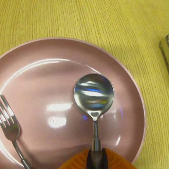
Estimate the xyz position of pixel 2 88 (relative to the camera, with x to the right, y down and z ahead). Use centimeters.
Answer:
(-10.1, 0.4, 15.2)

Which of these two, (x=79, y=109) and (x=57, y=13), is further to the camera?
(x=57, y=13)

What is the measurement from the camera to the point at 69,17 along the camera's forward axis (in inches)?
8.11

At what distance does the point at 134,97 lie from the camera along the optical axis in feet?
0.512

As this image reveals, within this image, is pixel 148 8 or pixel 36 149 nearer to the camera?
pixel 36 149

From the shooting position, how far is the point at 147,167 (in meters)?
0.150

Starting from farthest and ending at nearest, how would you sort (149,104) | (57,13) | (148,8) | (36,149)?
(148,8), (57,13), (149,104), (36,149)

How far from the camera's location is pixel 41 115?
0.154 metres

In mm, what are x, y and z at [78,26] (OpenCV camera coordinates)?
(-11, -103, 202)

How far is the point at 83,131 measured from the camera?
15.3cm

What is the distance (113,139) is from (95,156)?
1.82 inches

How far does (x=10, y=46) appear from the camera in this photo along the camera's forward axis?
0.184 meters

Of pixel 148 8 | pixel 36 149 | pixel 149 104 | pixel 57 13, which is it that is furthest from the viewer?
pixel 148 8

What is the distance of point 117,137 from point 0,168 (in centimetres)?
15.0

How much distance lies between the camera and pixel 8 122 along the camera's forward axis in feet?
0.472

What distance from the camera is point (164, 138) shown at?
16.5 cm

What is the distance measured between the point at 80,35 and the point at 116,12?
92 mm

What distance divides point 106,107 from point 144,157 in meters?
0.104

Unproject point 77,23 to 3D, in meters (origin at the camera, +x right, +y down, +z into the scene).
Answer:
(-0.012, -0.110, 0.203)

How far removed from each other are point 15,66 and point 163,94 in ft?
0.675

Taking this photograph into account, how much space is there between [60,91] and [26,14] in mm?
173

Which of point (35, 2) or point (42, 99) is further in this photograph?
point (35, 2)

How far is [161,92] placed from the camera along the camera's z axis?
185mm
